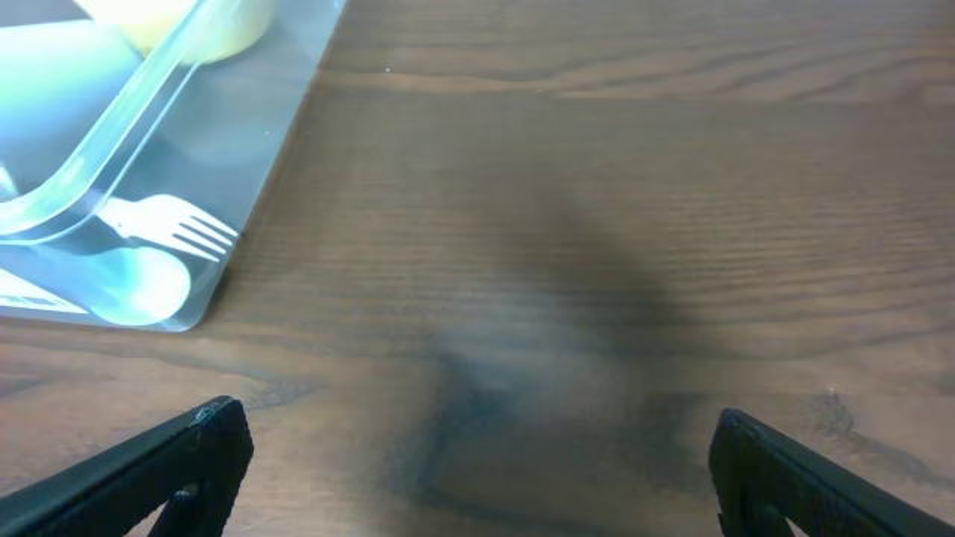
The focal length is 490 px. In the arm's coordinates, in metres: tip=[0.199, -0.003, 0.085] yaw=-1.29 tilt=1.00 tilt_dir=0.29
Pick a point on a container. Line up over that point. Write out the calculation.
Container: pixel (151, 99)
Where the gripper would land: (479, 506)
Error right in the image ≈ -0.111 m
Error up in the image ≈ 0.114 m
Image right, in the arm's axes = (cos(yaw), sin(yaw)) = (cos(-1.29), sin(-1.29)) = (0.277, -0.961)
Image up, in the arm's axes = (-sin(yaw), cos(yaw)) = (0.961, 0.277)
Move = error right × image right + error up × image up = -0.111 × (0.277, -0.961) + 0.114 × (0.961, 0.277) = (0.079, 0.138) m
Target = tip + move = (0.199, -0.003) + (0.079, 0.138) = (0.278, 0.135) m
Length of the move = √(0.079² + 0.138²) = 0.159 m
Lined up before moving (within 0.02 m)? 0.159 ≥ 0.02, so no
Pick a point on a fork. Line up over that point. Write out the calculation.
Fork: pixel (160, 218)
Where the gripper would land: (479, 506)
Error right in the image ≈ -0.120 m
Error up in the image ≈ 0.091 m
Image right, in the arm's axes = (cos(yaw), sin(yaw)) = (cos(-1.29), sin(-1.29)) = (0.277, -0.961)
Image up, in the arm's axes = (-sin(yaw), cos(yaw)) = (0.961, 0.277)
Move = error right × image right + error up × image up = -0.120 × (0.277, -0.961) + 0.091 × (0.961, 0.277) = (0.054, 0.141) m
Target = tip + move = (0.199, -0.003) + (0.054, 0.141) = (0.253, 0.138) m
Length of the move = √(0.054² + 0.141²) = 0.151 m
Lined up before moving (within 0.02 m)? 0.151 ≥ 0.02, so no
